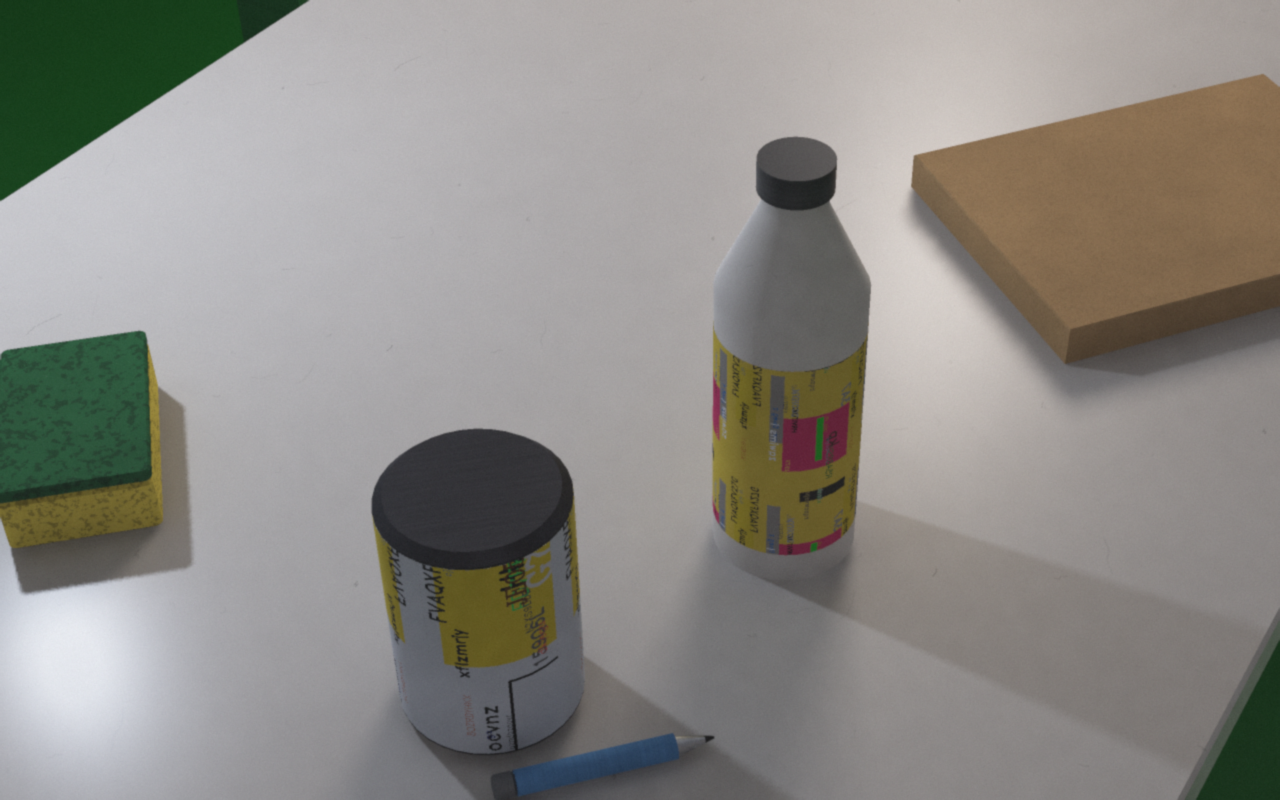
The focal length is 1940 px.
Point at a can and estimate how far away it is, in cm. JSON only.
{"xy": [481, 589], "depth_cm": 68.7}
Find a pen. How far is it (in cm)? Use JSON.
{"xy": [593, 765], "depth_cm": 73.4}
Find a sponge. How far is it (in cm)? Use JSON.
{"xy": [79, 439], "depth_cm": 84.7}
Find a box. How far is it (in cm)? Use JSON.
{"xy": [1124, 215], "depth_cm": 98.0}
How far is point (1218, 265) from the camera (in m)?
0.946
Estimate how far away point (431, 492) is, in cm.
70.4
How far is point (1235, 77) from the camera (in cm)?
112.0
